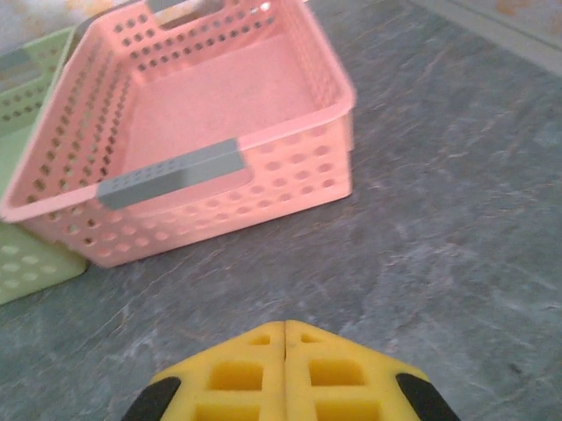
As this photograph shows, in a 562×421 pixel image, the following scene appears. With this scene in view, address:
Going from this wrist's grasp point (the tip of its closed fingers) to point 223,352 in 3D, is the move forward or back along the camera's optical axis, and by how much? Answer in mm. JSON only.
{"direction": "back", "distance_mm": 20}

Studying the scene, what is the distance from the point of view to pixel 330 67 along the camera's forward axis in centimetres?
19.6

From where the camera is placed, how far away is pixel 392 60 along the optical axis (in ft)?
1.070

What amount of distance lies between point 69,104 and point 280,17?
241 millimetres

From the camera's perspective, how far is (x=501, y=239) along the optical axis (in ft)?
0.641

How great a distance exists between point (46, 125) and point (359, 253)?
0.240 m

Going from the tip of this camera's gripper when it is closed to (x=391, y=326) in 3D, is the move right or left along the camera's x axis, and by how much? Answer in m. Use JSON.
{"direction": "right", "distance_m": 0.056}

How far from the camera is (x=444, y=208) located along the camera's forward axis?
0.217 metres

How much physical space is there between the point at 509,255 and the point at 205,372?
18.6cm

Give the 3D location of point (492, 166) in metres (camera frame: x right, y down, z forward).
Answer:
(0.138, -0.028, 0.226)

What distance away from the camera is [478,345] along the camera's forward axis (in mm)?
167

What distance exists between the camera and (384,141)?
0.265 metres

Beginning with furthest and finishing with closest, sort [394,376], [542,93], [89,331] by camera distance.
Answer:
[542,93] > [89,331] > [394,376]

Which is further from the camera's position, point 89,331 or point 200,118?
point 200,118

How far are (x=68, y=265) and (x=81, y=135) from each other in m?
0.111

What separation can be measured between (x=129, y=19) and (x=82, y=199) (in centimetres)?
28.6

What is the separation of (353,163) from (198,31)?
0.862 feet

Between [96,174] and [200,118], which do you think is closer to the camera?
[96,174]

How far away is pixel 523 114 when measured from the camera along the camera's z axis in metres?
0.246

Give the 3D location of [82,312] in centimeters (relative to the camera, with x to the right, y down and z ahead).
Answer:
(-14.3, 7.4, 24.0)

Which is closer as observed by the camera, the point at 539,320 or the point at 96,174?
the point at 539,320

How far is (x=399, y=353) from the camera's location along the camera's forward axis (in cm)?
17.3

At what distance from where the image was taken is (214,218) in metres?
0.227

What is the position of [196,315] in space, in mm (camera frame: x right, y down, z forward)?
(-56, 68, 216)

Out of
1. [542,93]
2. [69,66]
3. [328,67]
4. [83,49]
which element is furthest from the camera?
[83,49]

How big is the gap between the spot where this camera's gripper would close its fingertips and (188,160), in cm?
11.2

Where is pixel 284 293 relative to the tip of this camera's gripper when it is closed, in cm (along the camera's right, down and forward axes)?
(0.0, 1.7, 11.6)
